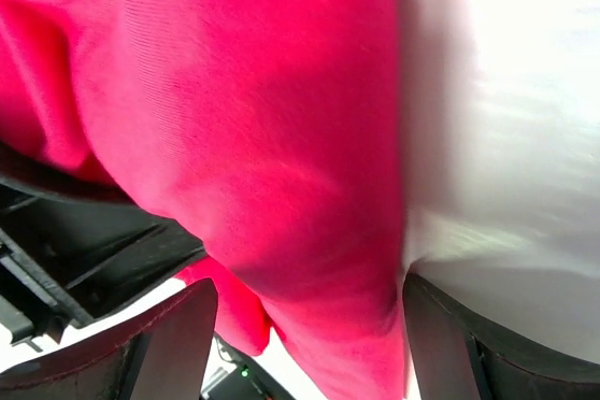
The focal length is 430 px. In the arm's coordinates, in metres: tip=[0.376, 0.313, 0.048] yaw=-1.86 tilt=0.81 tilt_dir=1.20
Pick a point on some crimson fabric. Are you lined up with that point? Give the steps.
Crimson fabric: at (227, 95)
Spot straight below the gripper: (310, 284)
Offset right in the picture ≈ -0.013 m
Offset up in the picture ≈ 0.071 m
Picture right, in the arm's axes = (cos(yaw), sin(yaw)) = (cos(-1.86), sin(-1.86)) = (-0.285, -0.958)
Picture up, in the arm's axes = (-sin(yaw), cos(yaw)) = (0.958, -0.285)
Move = offset right × picture right + offset up × picture up = -0.013 × (-0.285, -0.958) + 0.071 × (0.958, -0.285) = (0.072, -0.008) m
New position = tip + move = (0.376, 0.313) + (0.072, -0.008) = (0.448, 0.305) m
Length of the move = √(0.072² + (-0.008)²) = 0.072 m
Lined up (within 0.02 m)? 0.072 ≥ 0.02, so no
